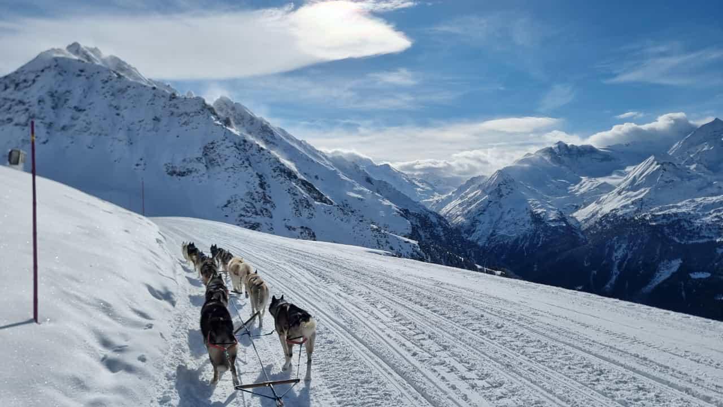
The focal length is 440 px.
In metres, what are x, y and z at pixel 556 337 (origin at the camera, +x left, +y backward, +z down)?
(-4.29, -9.73, 2.96)

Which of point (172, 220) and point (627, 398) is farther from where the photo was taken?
point (172, 220)

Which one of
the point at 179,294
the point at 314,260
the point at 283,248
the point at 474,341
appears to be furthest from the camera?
the point at 283,248

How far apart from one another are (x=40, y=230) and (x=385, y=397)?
940 cm

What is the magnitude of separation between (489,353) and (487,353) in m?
0.04

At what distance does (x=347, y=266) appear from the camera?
20.1m

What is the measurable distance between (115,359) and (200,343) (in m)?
2.53

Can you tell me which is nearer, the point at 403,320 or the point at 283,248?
the point at 403,320

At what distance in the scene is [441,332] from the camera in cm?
1015

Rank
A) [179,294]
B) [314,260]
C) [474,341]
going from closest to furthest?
[474,341] < [179,294] < [314,260]

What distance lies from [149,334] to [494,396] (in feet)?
20.2

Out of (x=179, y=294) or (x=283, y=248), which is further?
(x=283, y=248)

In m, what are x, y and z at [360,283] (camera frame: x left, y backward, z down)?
(0.05, -15.85, 2.87)

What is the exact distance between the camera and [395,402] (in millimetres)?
6875

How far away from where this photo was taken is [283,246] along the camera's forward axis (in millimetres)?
28828

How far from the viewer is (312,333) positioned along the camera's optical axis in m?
7.90

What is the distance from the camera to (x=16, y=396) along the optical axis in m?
5.21

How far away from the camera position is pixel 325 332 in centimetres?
1013

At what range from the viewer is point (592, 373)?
7.84m

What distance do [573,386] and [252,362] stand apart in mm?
5699

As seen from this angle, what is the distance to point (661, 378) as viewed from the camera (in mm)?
7559

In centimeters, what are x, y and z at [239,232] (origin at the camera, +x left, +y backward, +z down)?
(1101, -3994, 258)

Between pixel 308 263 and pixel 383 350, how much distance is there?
40.8ft
